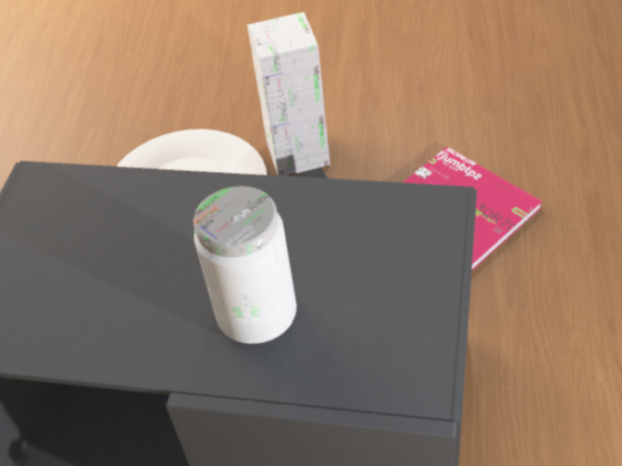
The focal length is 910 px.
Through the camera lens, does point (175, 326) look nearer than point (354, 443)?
No

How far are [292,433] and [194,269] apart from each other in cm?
18.9

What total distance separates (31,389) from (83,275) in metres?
0.240

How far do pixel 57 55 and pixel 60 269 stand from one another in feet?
2.483

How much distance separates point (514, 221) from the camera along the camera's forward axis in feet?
3.878

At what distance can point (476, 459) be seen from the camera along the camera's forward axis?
98.0 centimetres

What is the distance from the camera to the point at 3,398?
3.188ft

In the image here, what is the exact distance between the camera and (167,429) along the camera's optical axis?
1029mm

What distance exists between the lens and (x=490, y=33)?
57.63 inches

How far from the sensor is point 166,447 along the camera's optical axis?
101.4 centimetres

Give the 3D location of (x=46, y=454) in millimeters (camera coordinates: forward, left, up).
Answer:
(1021, 296, -248)

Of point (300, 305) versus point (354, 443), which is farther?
point (300, 305)

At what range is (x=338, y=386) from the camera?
76.0 centimetres

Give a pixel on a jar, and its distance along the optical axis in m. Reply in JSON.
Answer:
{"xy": [245, 263], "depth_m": 0.710}

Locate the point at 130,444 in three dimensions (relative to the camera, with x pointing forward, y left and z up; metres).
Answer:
(1.021, 0.201, -0.236)

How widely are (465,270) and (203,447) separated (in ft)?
0.926

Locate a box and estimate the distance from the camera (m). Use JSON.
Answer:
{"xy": [291, 92], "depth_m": 1.185}

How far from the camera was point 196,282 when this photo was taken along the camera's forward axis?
847 mm

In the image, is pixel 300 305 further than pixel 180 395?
Yes
